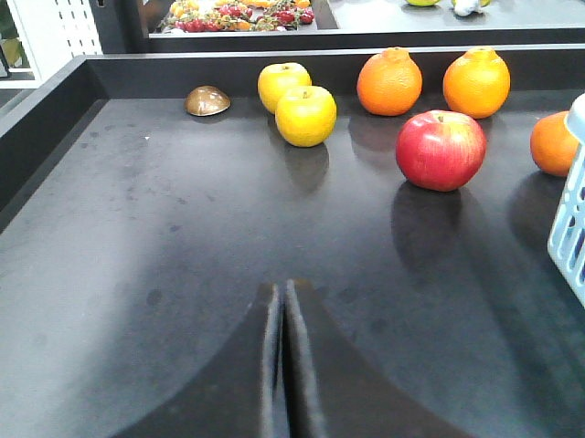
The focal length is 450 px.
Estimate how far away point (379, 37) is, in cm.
83.0
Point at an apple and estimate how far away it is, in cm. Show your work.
Pixel: (441, 145)
Endpoints: (435, 190), (445, 111)
Size in the image = sqrt((445 - 435)^2 + (190 - 111)^2) = 80 px
Physical size: about 8.9 cm
Depth = focal length * physical size / size in the image = 450 * 8.9 / 80 = 50.1 cm
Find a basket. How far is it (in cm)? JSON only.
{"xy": [568, 233], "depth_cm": 38.7}
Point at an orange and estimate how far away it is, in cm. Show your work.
Pixel: (390, 78)
Endpoints: (374, 55), (404, 112)
Size in the image = sqrt((404 - 374)^2 + (112 - 55)^2) = 64 px
Physical size: about 9.8 cm
Depth = focal length * physical size / size in the image = 450 * 9.8 / 64 = 68.9 cm
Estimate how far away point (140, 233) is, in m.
0.477
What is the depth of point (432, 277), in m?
0.414
